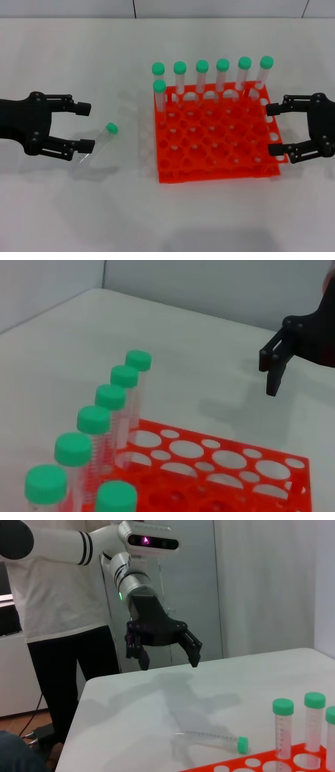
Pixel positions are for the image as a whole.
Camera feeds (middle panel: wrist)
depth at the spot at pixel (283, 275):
92.3 centimeters.
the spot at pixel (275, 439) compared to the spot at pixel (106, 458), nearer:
The spot at pixel (106, 458).
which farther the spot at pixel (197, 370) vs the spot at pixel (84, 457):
The spot at pixel (197, 370).
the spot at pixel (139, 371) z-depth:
45.4 centimeters.
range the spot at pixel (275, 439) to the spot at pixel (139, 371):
22.7 centimeters.
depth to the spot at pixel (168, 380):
70.5 centimeters.
